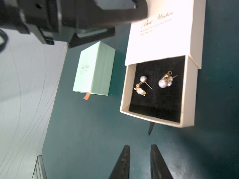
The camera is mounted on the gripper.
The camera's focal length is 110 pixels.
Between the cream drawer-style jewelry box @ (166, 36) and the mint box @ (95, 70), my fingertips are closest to the cream drawer-style jewelry box.
